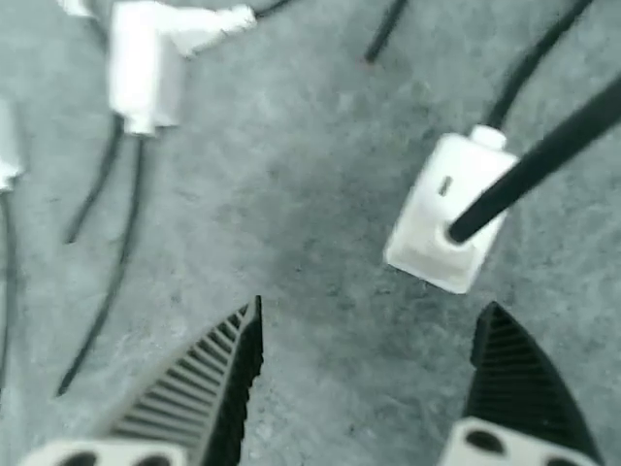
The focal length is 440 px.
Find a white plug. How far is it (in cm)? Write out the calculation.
Location: (464, 165)
Edge pixels: (424, 279), (491, 128)
Span in the image = sqrt((491 - 424)**2 + (279 - 128)**2) = 165 px
Actual span ~ 5.8 cm
Distance = focal length * actual span / span in the image = 440 * 5.8 / 165 = 15.5 cm
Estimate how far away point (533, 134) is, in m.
0.156
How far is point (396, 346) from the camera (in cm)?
16.7
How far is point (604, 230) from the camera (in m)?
0.147
